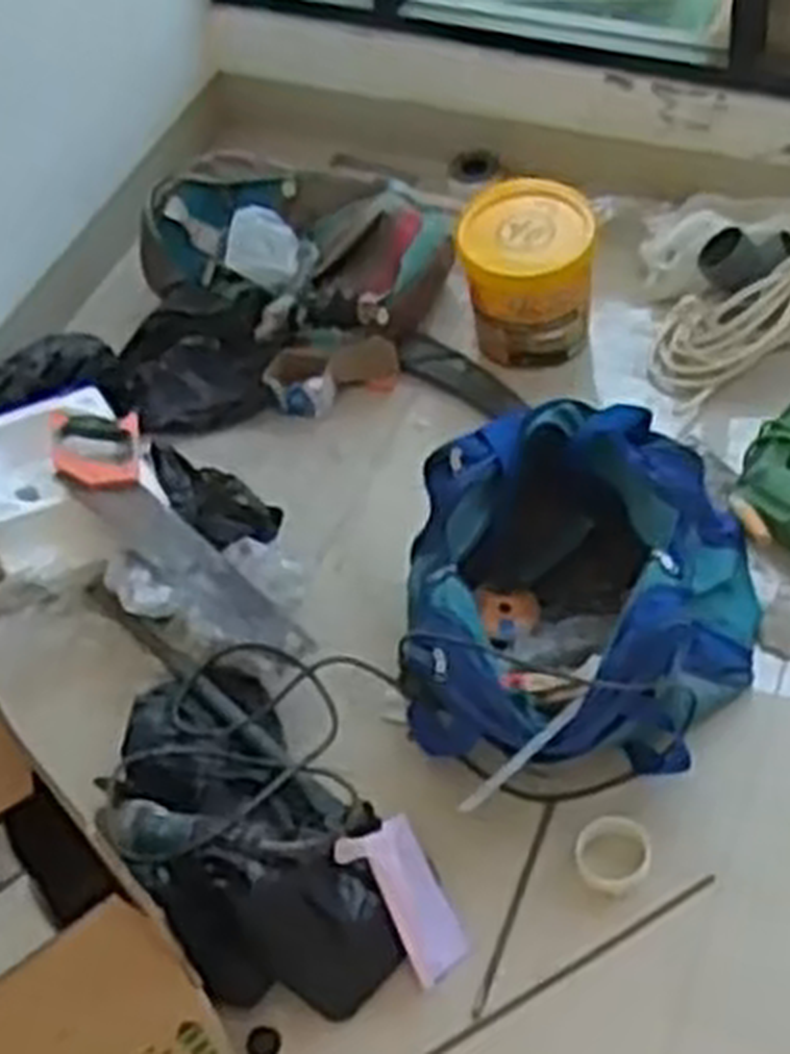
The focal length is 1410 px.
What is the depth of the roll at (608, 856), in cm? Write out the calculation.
Endpoints: (612, 815), (612, 896)
Actual size ≈ 8.4 cm
Size in pixels = 896 − 815 = 81 px
Distance = focal length × actual size / size in pixels = 1410 × 8.4 / 81 = 146.2 cm
